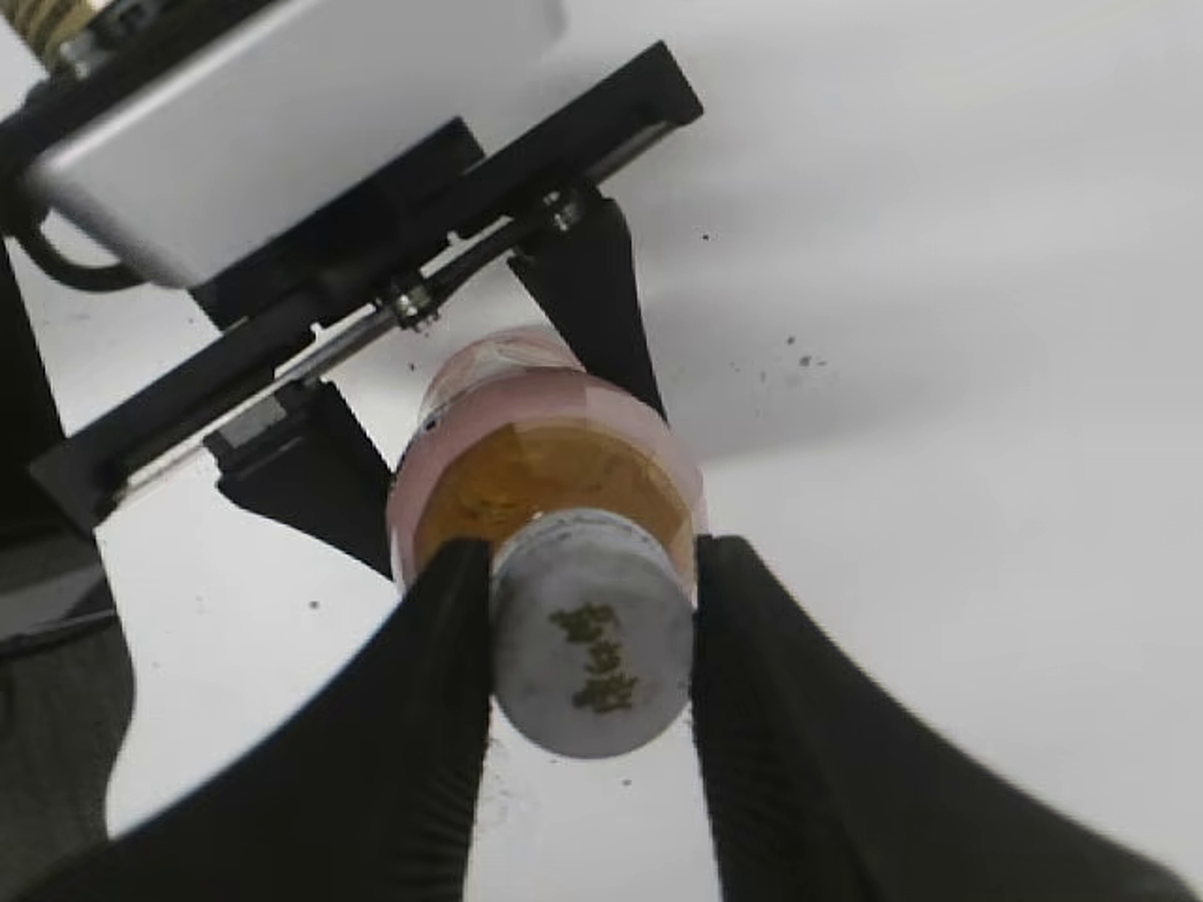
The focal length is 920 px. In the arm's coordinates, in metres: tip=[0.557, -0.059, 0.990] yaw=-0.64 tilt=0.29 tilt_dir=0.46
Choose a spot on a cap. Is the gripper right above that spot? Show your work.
Cap: pixel (593, 660)
Spot straight below the gripper: (597, 609)
Error right in the image ≈ -0.001 m
Error up in the image ≈ -0.005 m
Image right, in the arm's axes = (cos(yaw), sin(yaw)) = (cos(-0.64), sin(-0.64)) = (0.802, -0.597)
Image up, in the arm's axes = (-sin(yaw), cos(yaw)) = (0.597, 0.802)
Move = error right × image right + error up × image up = -0.001 × (0.802, -0.597) + (-0.005) × (0.597, 0.802) = (-0.004, -0.003) m
Goal = tip + move = (0.557, -0.059) + (-0.004, -0.003) = (0.553, -0.062) m
Distance to move = √((-0.004)² + (-0.003)²) = 0.005 m
Lined up (within 0.02 m)? 0.005 < 0.02, so yes
